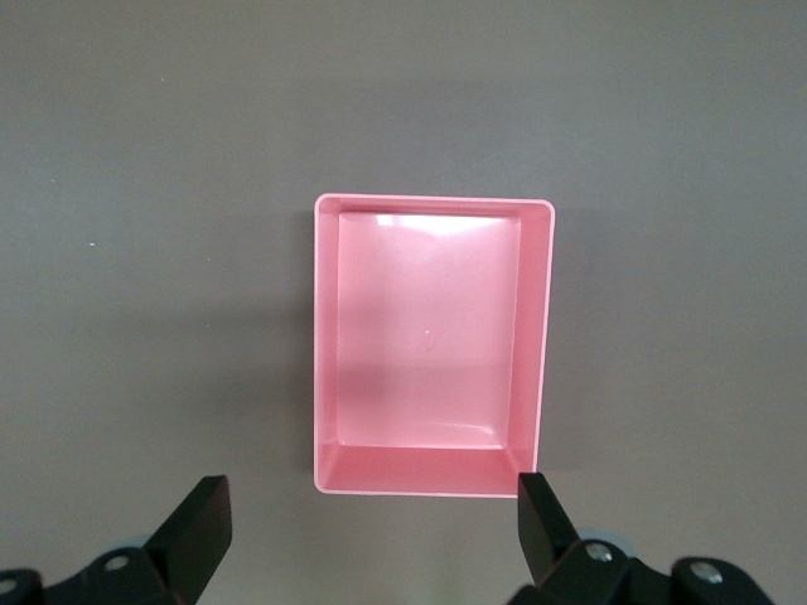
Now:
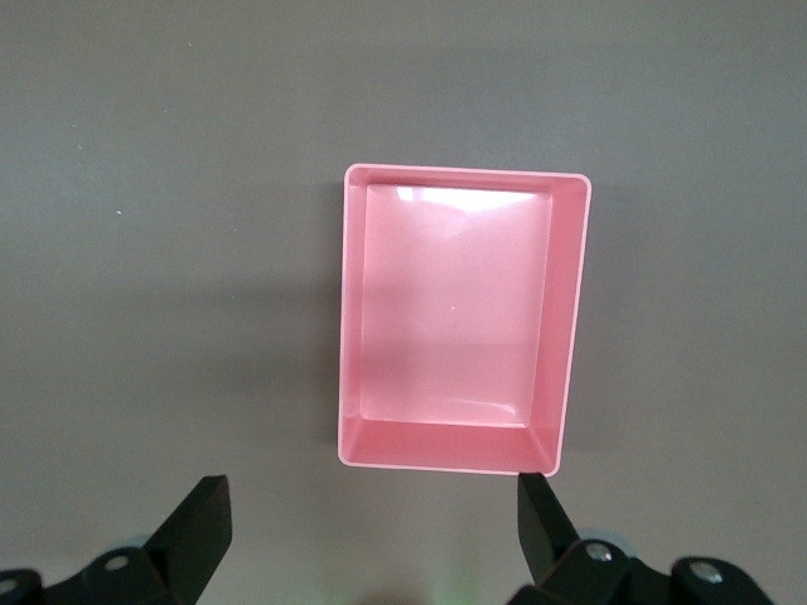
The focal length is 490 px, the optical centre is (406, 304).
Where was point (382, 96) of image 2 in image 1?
[352, 127]
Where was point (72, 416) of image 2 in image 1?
[42, 452]
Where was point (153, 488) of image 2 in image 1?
[126, 523]
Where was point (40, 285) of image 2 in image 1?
[10, 318]
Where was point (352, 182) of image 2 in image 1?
[322, 211]
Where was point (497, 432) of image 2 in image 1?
[474, 455]
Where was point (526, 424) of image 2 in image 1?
[503, 445]
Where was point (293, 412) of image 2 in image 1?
[269, 441]
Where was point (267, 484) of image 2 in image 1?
[245, 515]
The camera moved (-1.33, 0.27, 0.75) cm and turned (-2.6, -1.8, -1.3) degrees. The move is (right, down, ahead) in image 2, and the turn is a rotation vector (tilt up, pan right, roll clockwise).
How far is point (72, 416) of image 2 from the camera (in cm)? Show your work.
Match in image 1: (42, 452)
Lens distortion: small
With the camera's turn undone = (42, 452) rotated by (2.6, 1.8, 1.3) degrees = (67, 417)
Shift in x = 67 - 72 = -5 px, too small to triangulate
Depth ≈ 64.4 cm
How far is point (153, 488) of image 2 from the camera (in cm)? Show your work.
Match in image 1: (126, 523)
Lens distortion: small
With the camera's turn undone = (126, 523) rotated by (2.6, 1.8, 1.3) degrees = (147, 487)
Shift in x = 147 - 153 = -6 px, too small to triangulate
Depth ≈ 66.0 cm
